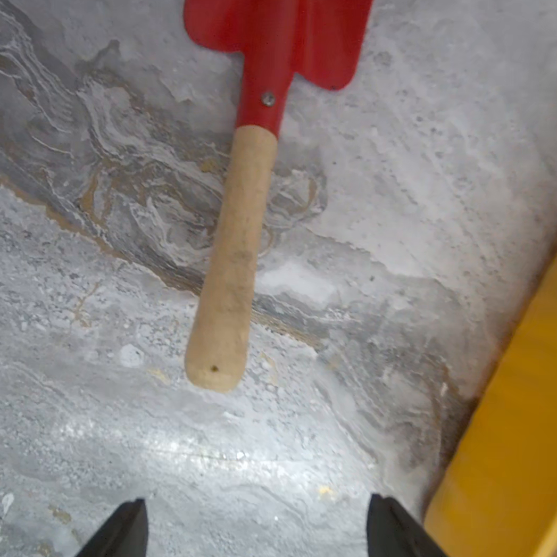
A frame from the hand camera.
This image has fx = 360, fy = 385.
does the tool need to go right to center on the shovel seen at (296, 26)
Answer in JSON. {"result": true}
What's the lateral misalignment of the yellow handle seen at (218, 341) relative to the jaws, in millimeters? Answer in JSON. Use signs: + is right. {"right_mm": -13}
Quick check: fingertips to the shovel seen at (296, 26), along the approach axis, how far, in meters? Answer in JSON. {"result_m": 0.101}
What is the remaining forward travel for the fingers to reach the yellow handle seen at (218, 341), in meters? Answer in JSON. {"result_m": 0.039}
